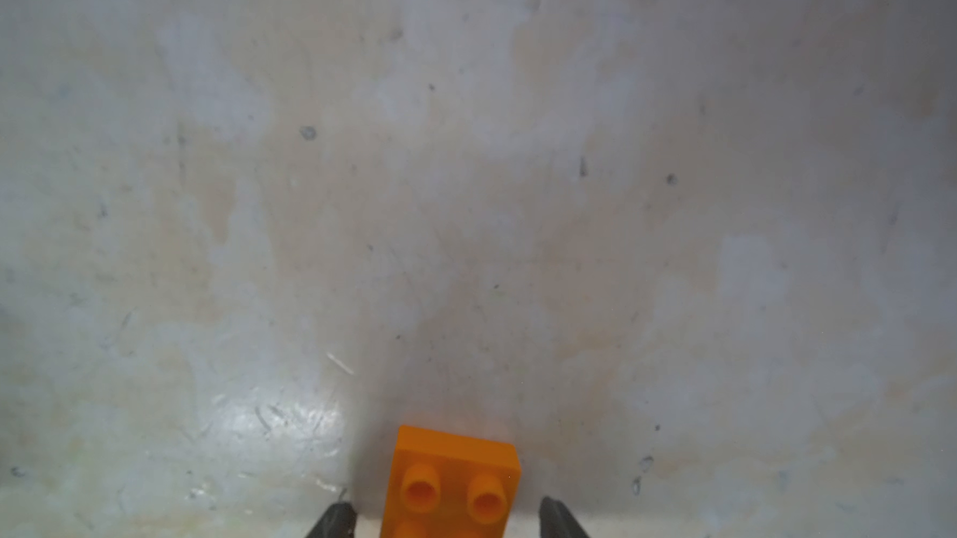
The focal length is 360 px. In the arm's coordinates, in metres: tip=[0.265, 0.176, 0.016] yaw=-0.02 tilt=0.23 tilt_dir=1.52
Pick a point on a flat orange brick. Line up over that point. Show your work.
Flat orange brick: at (457, 465)
Going straight down, the gripper lands at: (451, 511)
Offset right in the image ≈ 0.001 m
Offset up in the image ≈ 0.016 m
Image right, in the arm's axes = (cos(yaw), sin(yaw)) = (cos(-0.02), sin(-0.02)) = (1.000, -0.020)
Image up, in the arm's axes = (-sin(yaw), cos(yaw)) = (0.020, 1.000)
Move = offset right · image right + offset up · image up = 0.001 · (1.000, -0.020) + 0.016 · (0.020, 1.000) = (0.001, 0.016) m
Goal = tip + move = (0.265, 0.176) + (0.001, 0.016) = (0.266, 0.192) m
Distance to move = √(0.001² + 0.016²) = 0.016 m
Lined up to begin with (within 0.02 m)? 0.016 < 0.02, so yes
